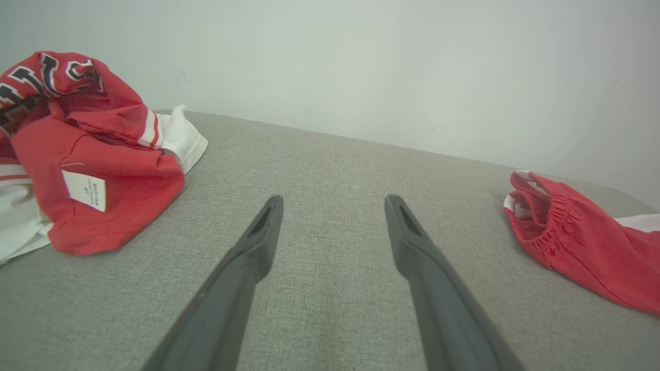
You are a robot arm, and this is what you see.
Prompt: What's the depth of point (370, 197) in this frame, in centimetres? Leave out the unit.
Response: 28.2

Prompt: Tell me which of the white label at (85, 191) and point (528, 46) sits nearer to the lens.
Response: white label at (85, 191)

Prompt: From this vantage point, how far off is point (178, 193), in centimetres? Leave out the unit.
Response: 23.8

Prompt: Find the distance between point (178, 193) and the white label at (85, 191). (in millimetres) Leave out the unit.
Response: 72

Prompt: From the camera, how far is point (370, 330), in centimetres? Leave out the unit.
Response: 17.0

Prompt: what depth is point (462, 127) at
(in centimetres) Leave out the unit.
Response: 59.7

